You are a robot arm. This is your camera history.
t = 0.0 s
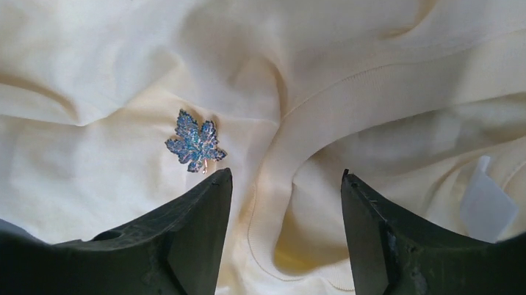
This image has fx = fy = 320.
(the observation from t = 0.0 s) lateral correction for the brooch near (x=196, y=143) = left
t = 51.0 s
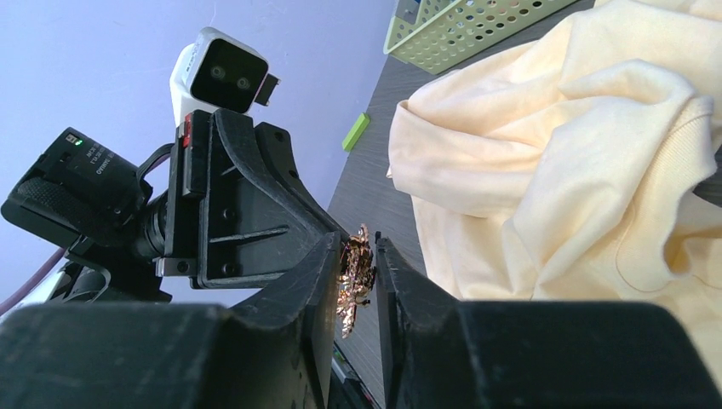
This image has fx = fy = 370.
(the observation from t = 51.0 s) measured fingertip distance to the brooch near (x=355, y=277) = 0.5 in
